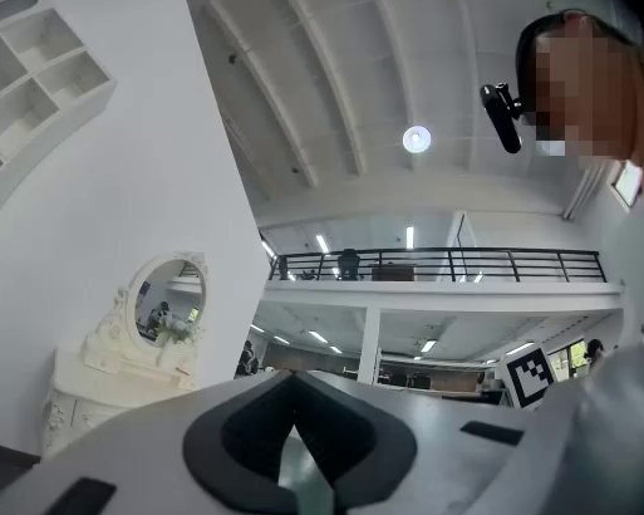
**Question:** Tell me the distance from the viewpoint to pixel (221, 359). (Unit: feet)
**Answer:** ~4.0 feet.

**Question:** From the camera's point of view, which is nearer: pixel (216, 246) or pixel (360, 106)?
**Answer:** Pixel (216, 246).

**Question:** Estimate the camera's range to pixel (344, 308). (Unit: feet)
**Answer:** ~11.1 feet.

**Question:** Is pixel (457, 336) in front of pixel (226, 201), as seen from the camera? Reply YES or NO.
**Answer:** NO.

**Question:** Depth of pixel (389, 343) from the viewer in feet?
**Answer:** ~14.4 feet.

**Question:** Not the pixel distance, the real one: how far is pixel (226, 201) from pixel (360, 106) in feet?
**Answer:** ~13.3 feet.

